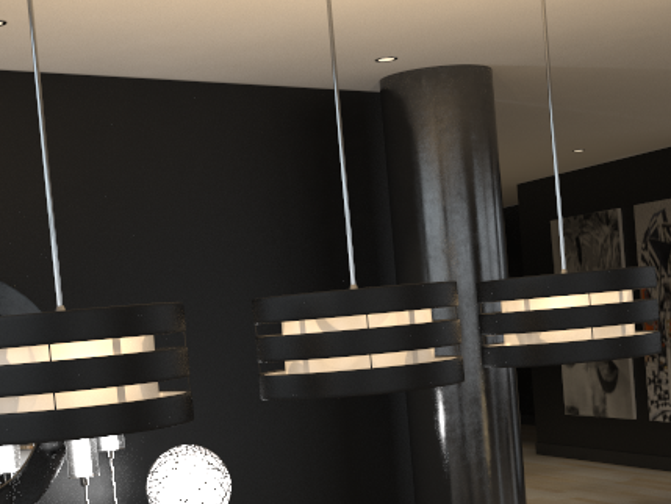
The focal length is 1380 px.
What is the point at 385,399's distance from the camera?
7.10 metres

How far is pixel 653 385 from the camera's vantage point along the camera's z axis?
39.3ft

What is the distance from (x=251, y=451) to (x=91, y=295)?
1128 millimetres

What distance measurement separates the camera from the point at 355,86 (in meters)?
7.05

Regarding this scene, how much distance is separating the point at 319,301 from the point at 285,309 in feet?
0.33

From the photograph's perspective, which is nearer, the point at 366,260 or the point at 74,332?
the point at 74,332

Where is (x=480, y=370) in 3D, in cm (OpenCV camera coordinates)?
(70, 57, 662)

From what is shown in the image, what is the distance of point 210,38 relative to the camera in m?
5.53

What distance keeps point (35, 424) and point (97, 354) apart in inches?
8.0

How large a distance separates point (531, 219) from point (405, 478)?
7.04 metres

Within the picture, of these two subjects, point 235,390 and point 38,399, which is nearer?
point 38,399

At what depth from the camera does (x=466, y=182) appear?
6666 mm

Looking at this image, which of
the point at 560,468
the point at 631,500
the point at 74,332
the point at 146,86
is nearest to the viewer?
the point at 74,332

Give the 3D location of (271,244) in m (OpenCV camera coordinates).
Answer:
(-0.31, -0.03, 6.65)

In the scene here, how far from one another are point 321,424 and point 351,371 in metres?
3.47

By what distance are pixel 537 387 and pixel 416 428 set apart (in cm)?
736

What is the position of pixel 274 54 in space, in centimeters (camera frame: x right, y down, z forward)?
(-26, -83, 598)

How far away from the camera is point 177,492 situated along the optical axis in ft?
18.0

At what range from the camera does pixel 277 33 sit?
556cm

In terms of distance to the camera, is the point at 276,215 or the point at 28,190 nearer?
the point at 28,190

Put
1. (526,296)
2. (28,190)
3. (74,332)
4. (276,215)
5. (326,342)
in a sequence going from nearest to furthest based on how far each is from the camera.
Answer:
(74,332)
(326,342)
(526,296)
(28,190)
(276,215)

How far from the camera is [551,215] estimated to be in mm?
13478

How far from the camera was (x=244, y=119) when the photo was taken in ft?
21.7
